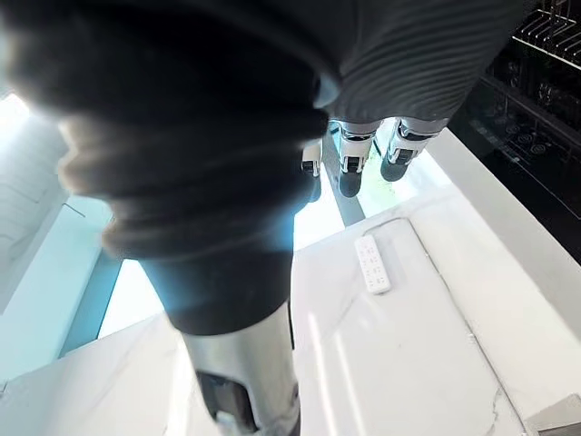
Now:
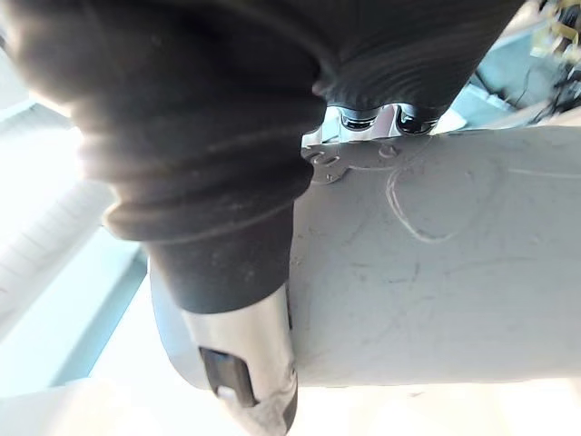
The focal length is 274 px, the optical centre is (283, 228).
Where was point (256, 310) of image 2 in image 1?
moved
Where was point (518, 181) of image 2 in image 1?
out of view
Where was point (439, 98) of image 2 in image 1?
on the gripper
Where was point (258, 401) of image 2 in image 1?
moved
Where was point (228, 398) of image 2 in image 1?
on the gripper
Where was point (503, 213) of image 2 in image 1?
out of view
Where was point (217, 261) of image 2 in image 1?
moved
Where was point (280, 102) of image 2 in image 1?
on the gripper
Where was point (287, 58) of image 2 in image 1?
on the gripper
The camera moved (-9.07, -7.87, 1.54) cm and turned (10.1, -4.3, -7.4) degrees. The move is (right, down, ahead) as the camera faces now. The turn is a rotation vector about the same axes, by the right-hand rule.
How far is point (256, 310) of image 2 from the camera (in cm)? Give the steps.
In image 1: it moved, so can't triangulate
Depth ≈ 7.1 cm
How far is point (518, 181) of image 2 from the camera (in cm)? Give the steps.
In image 1: out of view, so can't triangulate
Depth ≈ 8.4 cm
